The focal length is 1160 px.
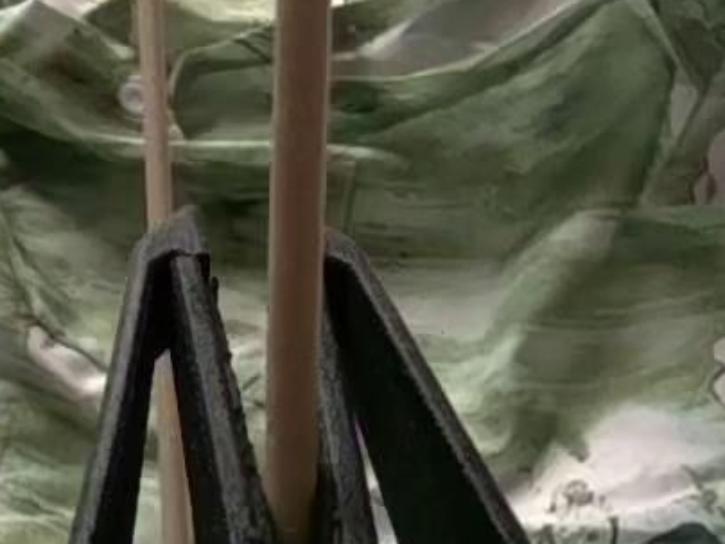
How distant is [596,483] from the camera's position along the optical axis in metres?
0.335

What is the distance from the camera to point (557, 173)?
1.278ft

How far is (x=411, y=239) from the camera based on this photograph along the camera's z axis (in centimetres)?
39.5

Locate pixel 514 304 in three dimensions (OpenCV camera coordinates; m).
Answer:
(0.044, 0.010, 0.366)

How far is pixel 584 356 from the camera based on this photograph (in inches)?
14.25

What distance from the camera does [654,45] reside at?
14.63 inches

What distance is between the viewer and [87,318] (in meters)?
0.361

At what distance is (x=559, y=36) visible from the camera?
1.217 ft

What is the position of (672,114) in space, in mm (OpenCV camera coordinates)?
(90, -47, 368)

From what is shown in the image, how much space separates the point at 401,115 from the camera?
0.390m

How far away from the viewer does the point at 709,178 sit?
0.373 m
